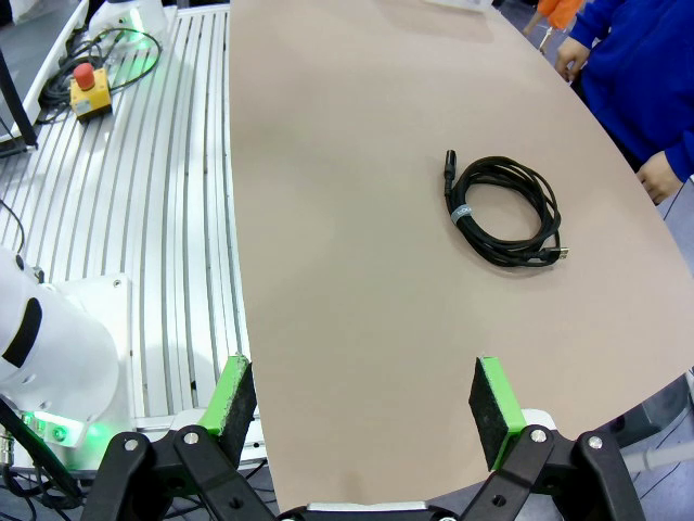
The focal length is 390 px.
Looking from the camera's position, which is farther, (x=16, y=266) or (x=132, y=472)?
(x=16, y=266)

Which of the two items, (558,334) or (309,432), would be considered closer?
(309,432)

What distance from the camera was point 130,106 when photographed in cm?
61.9

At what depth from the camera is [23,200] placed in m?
0.494

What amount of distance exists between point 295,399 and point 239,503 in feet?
0.707

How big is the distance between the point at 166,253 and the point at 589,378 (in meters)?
0.520

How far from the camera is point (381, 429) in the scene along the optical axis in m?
0.280

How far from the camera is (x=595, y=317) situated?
35.6cm

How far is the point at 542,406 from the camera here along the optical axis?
303 mm

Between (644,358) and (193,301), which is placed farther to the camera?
(193,301)

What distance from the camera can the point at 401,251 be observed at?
0.359 meters

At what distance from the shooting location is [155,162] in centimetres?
55.7

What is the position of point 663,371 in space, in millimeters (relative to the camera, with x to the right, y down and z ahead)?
(362, 116, 336)

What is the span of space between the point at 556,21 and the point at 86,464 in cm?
352.1

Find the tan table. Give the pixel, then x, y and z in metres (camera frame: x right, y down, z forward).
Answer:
(358, 272), at (0.009, 0.002, 0.342)

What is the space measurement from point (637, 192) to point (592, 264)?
216 millimetres

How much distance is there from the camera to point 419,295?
0.340 m

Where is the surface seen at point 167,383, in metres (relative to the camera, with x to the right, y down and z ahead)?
(-0.208, 0.130, 0.407)
